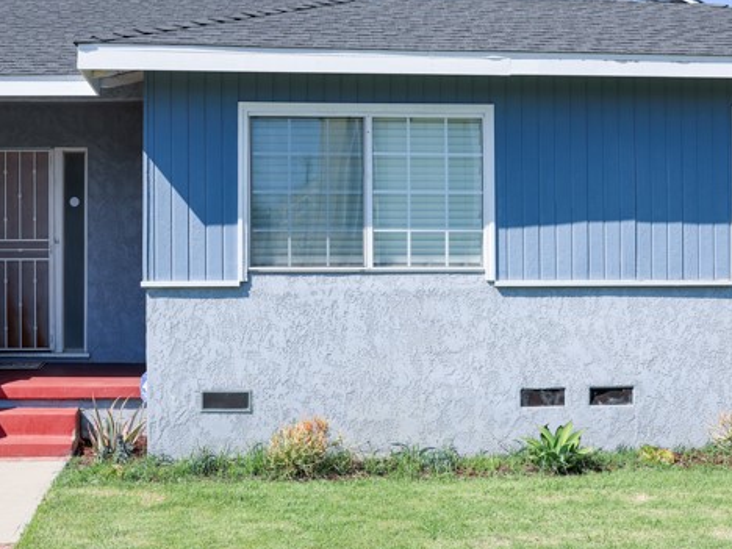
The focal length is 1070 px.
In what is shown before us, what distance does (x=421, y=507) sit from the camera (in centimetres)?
727

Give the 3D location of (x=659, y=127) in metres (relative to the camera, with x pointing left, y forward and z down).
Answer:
(-2.44, 9.24, -1.23)

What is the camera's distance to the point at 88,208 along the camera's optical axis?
10940 millimetres

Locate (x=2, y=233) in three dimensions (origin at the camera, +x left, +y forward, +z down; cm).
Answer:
(385, 1107, -43)

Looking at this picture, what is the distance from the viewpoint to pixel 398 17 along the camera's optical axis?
9.36 meters

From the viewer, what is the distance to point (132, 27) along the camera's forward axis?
11.1 meters

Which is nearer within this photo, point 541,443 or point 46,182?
point 541,443

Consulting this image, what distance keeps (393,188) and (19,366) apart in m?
4.39

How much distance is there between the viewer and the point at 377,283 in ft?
28.9

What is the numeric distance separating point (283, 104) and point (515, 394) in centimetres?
304

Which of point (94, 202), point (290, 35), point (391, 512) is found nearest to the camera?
point (391, 512)

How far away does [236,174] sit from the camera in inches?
336

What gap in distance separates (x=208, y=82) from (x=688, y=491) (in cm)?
472

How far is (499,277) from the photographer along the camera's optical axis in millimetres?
8961

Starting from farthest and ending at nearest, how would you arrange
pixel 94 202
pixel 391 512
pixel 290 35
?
pixel 94 202, pixel 290 35, pixel 391 512

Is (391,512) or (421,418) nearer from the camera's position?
(391,512)

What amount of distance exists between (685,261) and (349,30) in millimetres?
3414

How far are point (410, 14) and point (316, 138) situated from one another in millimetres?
1631

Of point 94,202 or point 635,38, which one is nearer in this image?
point 635,38

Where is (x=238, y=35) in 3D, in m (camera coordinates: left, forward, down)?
(1.01, 8.35, -1.88)

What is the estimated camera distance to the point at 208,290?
336 inches

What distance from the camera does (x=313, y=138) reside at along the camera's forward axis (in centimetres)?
873

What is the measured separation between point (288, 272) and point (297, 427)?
1.25 m
